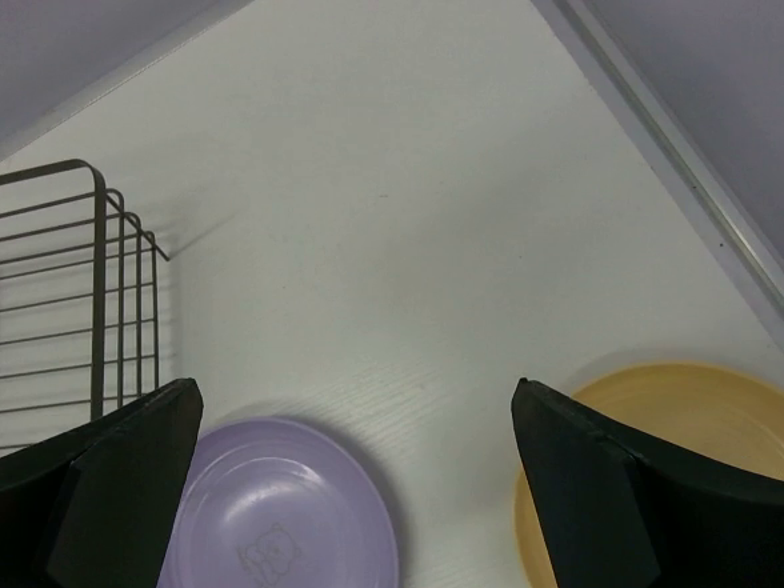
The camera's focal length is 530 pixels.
The remaining forward travel before the fingers are even with the metal strip @ column 678, row 147 is 26 cm.
With respect to the fingers, the metal strip @ column 678, row 147 is located on the right.
The purple plate @ column 284, row 534 lies at roughly 38 cm from the camera.
